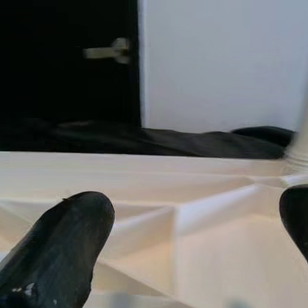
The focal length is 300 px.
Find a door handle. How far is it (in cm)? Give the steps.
Pixel: (110, 52)
Edges: (83, 51), (128, 51)
Size in the image = 128 - 83 = 45 px
Physical size ~ 12.2 cm
Depth = focal length * physical size / size in the image = 300 * 12.2 / 45 = 81.3 cm
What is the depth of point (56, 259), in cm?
6.4
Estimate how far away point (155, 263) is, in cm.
20.6
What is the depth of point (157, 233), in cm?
23.3
